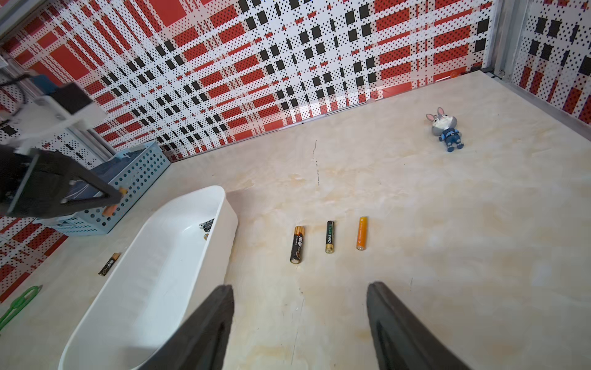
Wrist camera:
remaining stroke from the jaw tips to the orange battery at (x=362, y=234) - 0.150 m
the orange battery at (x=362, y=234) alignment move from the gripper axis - Right: 0.082 m; down: 0.088 m
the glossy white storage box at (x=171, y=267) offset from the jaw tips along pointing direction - 0.193 m
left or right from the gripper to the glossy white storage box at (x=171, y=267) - Left
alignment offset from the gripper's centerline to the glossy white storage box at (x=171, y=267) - Left: 0.219 m; down: 0.193 m
